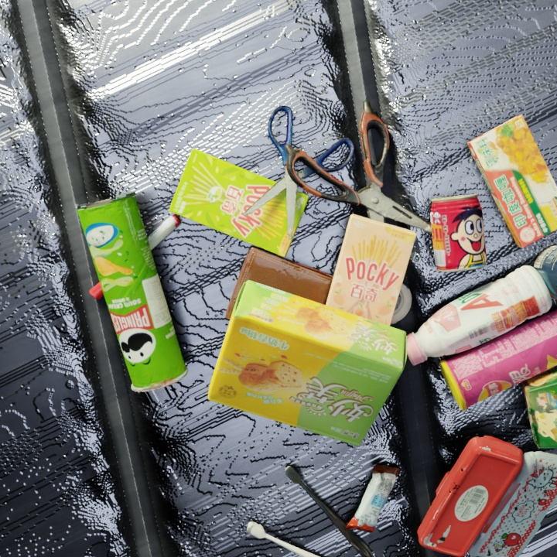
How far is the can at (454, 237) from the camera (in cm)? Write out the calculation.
Opposite edges: (459, 195), (459, 270)
Real size across the view ≈ 9.7 cm
Size in the image = 270 - 195 = 75 px
Focal length ≈ 710 px
Depth = focal length * real size / size in the image = 710 * 9.7 / 75 = 91.8 cm
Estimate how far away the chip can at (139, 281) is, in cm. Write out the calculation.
Opposite edges: (100, 201), (155, 389)
Real size across the view ≈ 23.8 cm
Size in the image = sqrt((155 - 100)^2 + (389 - 201)^2) = 196 px
Depth = focal length * real size / size in the image = 710 * 23.8 / 196 = 86.2 cm
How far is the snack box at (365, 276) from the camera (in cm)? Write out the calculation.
Opposite edges: (389, 223), (362, 317)
Real size across the view ≈ 12.2 cm
Size in the image = sqrt((389 - 362)^2 + (317 - 223)^2) = 98 px
Depth = focal length * real size / size in the image = 710 * 12.2 / 98 = 88.4 cm
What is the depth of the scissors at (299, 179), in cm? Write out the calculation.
Opposite edges: (280, 105), (251, 213)
Real size across the view ≈ 14.0 cm
Size in the image = sqrt((280 - 251)^2 + (213 - 105)^2) = 112 px
Depth = focal length * real size / size in the image = 710 * 14.0 / 112 = 88.8 cm
